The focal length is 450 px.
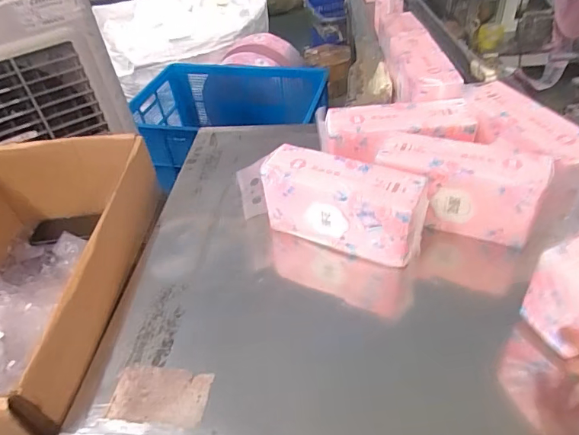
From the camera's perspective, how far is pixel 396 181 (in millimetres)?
665

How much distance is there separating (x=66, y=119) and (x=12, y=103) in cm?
11.8

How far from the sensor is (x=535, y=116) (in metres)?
0.74

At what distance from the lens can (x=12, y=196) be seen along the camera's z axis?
3.221ft

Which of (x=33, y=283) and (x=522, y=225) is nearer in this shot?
(x=522, y=225)

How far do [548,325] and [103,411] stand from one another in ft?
1.88

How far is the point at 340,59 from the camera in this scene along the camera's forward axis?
231.9 cm

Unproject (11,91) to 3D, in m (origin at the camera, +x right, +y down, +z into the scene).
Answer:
(-0.628, -0.286, 1.006)

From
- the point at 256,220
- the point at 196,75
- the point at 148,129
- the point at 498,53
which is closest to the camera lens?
the point at 256,220

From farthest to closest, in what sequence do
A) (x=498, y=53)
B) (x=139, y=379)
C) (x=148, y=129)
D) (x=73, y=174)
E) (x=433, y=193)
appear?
1. (x=498, y=53)
2. (x=148, y=129)
3. (x=73, y=174)
4. (x=433, y=193)
5. (x=139, y=379)

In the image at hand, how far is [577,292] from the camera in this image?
1.632 ft

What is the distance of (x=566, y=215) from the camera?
0.71m

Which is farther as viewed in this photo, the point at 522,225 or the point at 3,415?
the point at 522,225

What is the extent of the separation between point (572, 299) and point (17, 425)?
649 mm

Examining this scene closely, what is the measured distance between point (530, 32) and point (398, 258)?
2.14 metres

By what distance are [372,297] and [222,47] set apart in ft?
5.73

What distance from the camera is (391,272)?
2.350 feet

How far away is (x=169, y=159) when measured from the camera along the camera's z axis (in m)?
1.71

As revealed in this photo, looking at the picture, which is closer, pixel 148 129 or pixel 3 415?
pixel 3 415

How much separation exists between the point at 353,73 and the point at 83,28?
0.67 meters

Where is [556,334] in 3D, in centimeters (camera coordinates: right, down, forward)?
(33.0, 14.5, 55.5)

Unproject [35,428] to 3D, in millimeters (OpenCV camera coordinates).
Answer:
(-302, 250, 542)

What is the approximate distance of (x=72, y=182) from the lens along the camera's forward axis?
97.4 centimetres
